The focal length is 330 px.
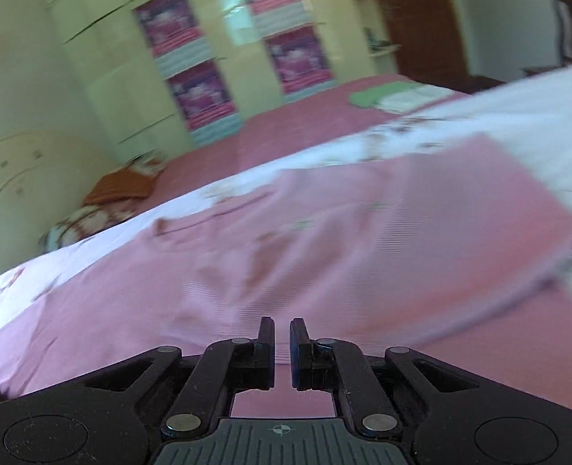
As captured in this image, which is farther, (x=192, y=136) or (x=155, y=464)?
(x=192, y=136)

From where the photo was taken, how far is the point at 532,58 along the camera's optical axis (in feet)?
6.273

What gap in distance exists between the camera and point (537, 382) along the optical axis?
104 mm

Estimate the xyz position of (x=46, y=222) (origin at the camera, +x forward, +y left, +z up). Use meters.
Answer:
(1.322, 1.155, 0.063)

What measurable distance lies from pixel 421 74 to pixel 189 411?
3.256m

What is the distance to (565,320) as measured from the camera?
0.117 m

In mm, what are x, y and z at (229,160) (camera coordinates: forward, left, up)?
(1448, 248, 317)

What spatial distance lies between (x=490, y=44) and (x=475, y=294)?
3.373 meters

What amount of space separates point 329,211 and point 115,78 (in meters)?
2.462

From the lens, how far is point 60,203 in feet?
4.807

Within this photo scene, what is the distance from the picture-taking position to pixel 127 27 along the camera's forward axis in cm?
186.5

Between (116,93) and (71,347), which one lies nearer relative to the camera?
(71,347)

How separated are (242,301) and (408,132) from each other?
253mm

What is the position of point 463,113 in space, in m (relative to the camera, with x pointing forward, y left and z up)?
(0.334, -0.205, 0.140)

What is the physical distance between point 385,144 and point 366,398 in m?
0.308

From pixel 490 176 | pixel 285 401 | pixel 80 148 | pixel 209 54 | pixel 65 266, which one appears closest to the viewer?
pixel 285 401

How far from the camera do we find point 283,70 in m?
2.209

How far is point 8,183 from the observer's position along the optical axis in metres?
1.118

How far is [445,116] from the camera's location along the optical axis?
1.118 ft

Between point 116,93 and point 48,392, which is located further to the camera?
point 116,93

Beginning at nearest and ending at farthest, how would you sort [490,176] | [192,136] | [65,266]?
[490,176]
[65,266]
[192,136]

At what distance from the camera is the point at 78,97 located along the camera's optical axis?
1.913 metres

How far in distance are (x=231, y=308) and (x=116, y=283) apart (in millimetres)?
155
